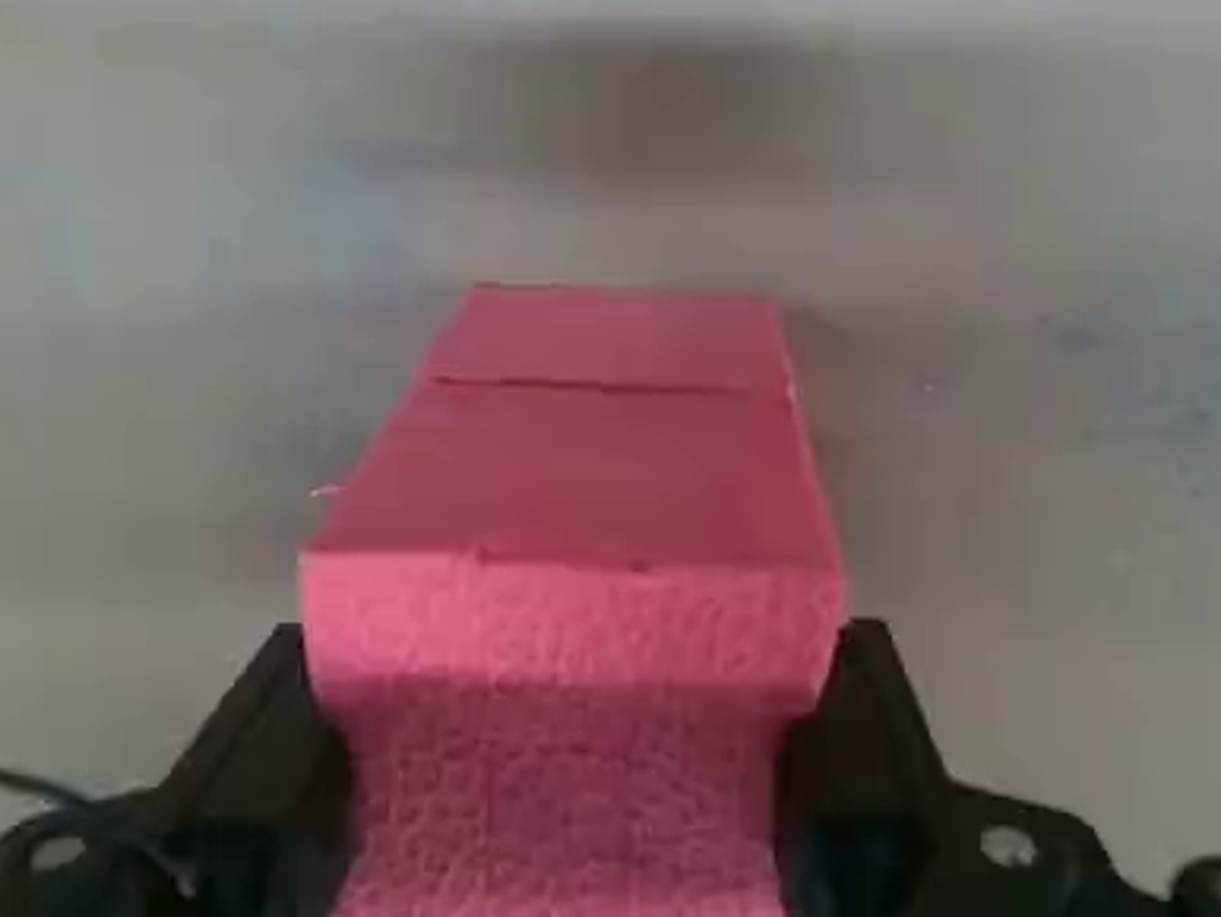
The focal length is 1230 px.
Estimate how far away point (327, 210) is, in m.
0.247
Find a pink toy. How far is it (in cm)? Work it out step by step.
Pixel: (570, 583)
Endpoints: (308, 648), (827, 663)
Apparent size = √((827 - 308)² + (663 - 648)²) = 519 px
Physical size ≈ 5.2 cm
Distance from the camera = focal length × physical size / apparent size = 1230 × 5.2 / 519 = 12.3 cm
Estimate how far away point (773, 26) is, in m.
0.237
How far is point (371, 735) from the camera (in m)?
0.125
